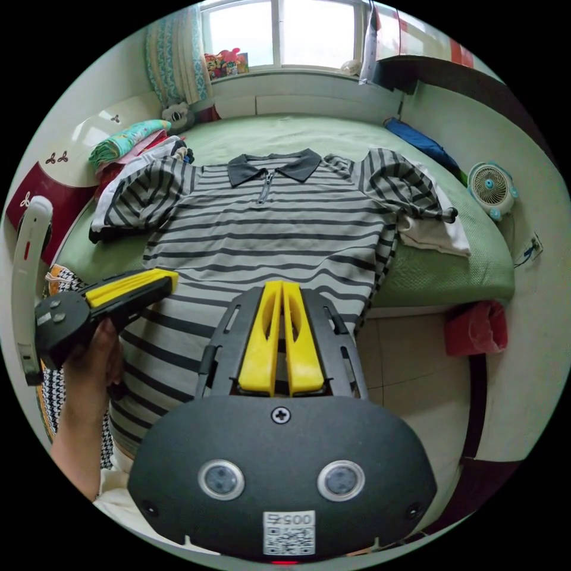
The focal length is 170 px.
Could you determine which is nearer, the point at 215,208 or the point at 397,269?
the point at 397,269

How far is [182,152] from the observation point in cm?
36.9

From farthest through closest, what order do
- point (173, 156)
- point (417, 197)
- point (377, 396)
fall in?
point (377, 396) > point (173, 156) > point (417, 197)

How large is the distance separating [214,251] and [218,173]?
30.1 cm

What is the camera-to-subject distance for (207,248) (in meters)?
0.291

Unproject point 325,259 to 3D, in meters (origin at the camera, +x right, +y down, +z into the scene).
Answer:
(0.065, -0.048, 0.252)

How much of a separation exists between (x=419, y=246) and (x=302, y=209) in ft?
0.795

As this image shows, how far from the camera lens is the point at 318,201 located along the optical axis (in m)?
0.310

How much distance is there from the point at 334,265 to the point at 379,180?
0.809 ft

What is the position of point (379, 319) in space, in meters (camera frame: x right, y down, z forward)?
(0.437, 0.131, 0.679)

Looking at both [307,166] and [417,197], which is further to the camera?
[307,166]

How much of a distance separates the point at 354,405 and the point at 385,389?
74.5 cm

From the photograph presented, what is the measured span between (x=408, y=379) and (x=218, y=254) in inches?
33.57

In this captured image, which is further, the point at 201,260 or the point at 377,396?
the point at 377,396

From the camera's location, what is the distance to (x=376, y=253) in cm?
25.5

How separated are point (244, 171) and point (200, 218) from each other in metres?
0.194

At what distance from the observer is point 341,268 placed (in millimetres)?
218

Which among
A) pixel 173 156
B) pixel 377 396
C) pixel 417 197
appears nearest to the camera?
pixel 417 197

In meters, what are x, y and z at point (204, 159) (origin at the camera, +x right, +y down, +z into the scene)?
(-0.286, -0.475, 0.465)

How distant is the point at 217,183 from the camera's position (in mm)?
378

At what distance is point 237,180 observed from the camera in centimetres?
36.9

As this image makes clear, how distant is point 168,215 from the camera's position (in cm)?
31.8

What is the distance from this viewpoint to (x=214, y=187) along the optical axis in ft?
1.220
